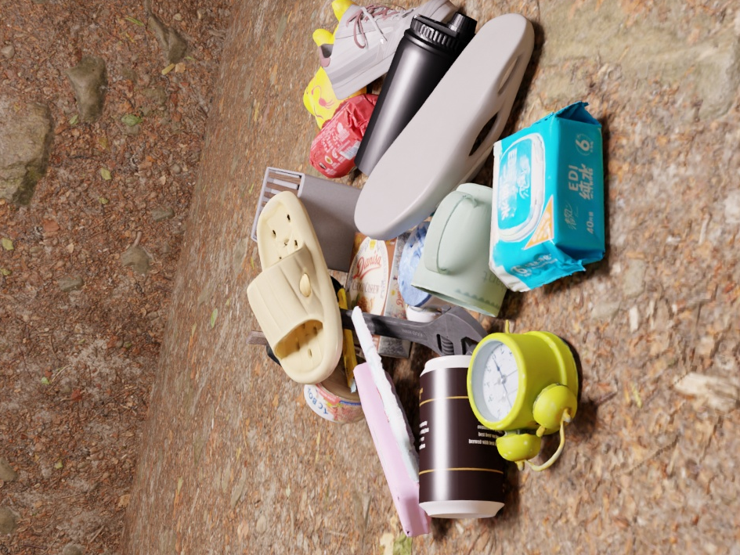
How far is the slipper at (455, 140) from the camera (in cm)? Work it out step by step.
Edges: (531, 22), (369, 237)
Real span across the line of sight ≈ 27.6 cm
Apparent span = √((531 - 369)² + (237 - 22)²) = 269 px
Focal length ≈ 720 px
Distance = focal length × real span / apparent span = 720 × 27.6 / 269 = 73.9 cm
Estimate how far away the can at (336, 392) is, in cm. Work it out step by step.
Edges: (336, 366), (362, 418)
Real span across the line of sight ≈ 7.0 cm
Apparent span = √((362 - 336)² + (418 - 366)²) = 58 px
Distance = focal length × real span / apparent span = 720 × 7.0 / 58 = 86.9 cm
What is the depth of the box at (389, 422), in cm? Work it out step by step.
Edges: (351, 310), (425, 533)
Real span across the line of sight ≈ 23.4 cm
Apparent span = √((425 - 351)² + (533 - 310)²) = 235 px
Distance = focal length × real span / apparent span = 720 × 23.4 / 235 = 71.7 cm
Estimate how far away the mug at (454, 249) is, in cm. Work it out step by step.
Edges: (467, 183), (468, 310)
Real span across the line of sight ≈ 11.3 cm
Apparent span = √((468 - 467)² + (310 - 183)²) = 127 px
Distance = focal length × real span / apparent span = 720 × 11.3 / 127 = 64.1 cm
